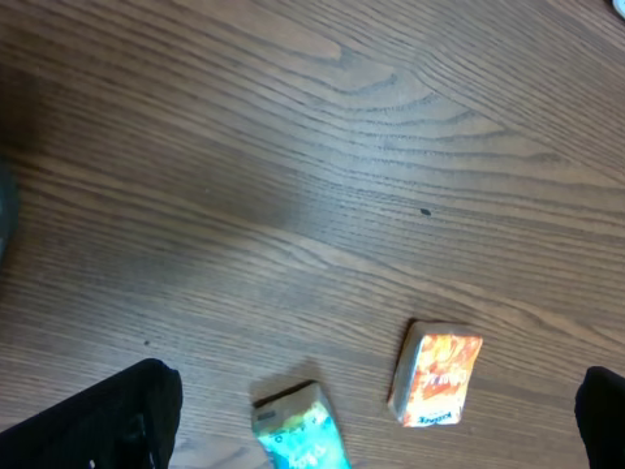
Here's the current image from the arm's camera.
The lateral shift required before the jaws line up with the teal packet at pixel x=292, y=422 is 5 cm left.
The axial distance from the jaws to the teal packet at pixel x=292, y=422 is 13 cm.
